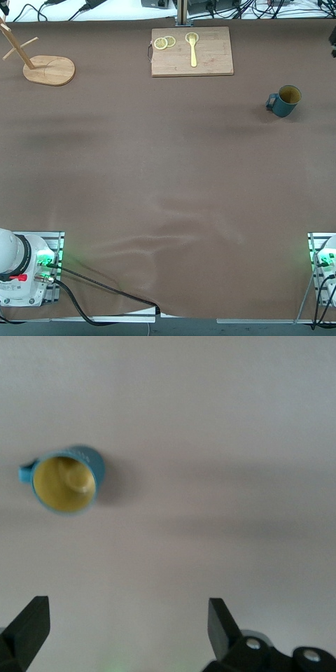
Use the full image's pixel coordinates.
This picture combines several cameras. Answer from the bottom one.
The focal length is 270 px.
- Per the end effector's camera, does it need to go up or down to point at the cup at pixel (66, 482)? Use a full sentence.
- As shown by the wrist cam, the gripper reaches the cup at pixel (66, 482) in aim by moving up.
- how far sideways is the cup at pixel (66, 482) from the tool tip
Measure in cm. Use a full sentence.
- Taken left-right from the claw, the cup at pixel (66, 482) is located 12.0 cm to the left.
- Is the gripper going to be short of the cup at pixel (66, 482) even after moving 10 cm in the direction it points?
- Yep
